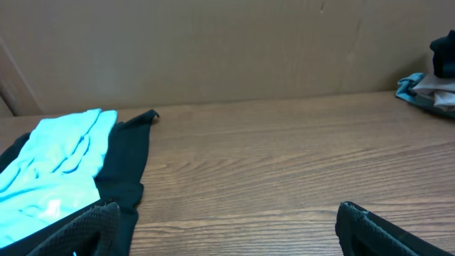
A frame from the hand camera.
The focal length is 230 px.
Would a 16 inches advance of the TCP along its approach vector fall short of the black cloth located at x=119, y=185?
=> no
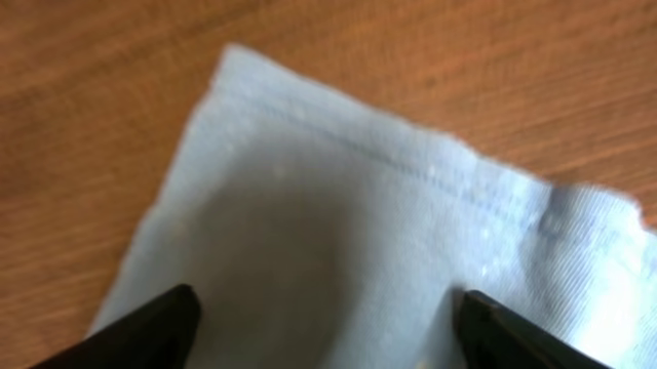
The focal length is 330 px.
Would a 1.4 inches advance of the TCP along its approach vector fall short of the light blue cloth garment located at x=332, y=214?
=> no
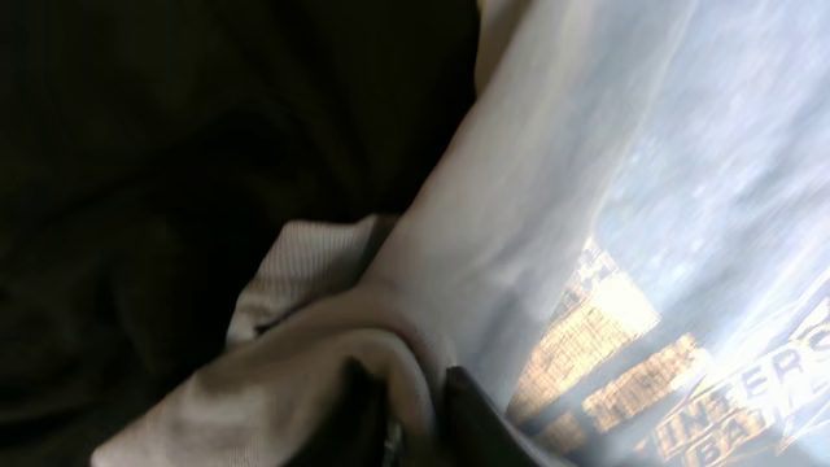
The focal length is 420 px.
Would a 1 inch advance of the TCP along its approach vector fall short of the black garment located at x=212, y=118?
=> yes
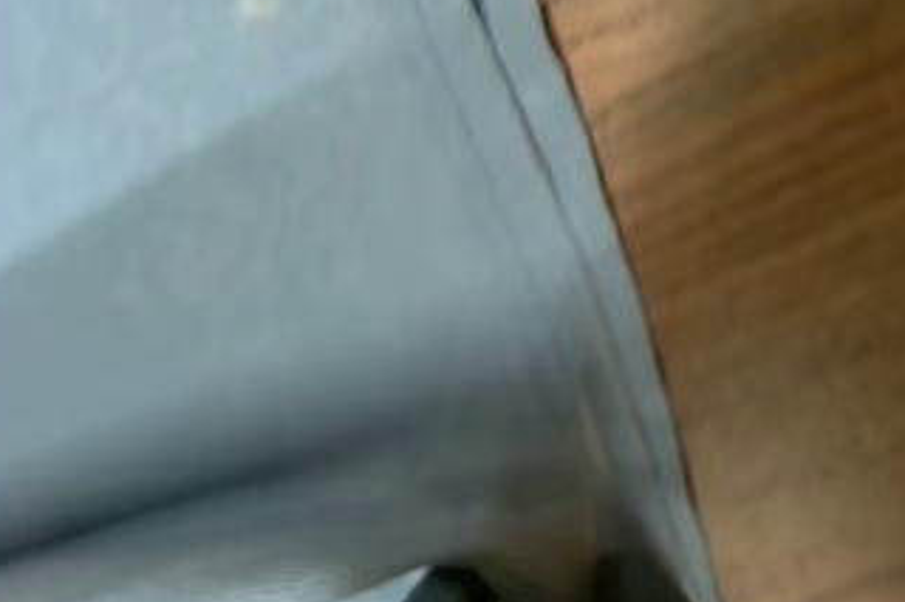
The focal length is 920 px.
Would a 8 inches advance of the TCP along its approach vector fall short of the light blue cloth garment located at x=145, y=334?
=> no
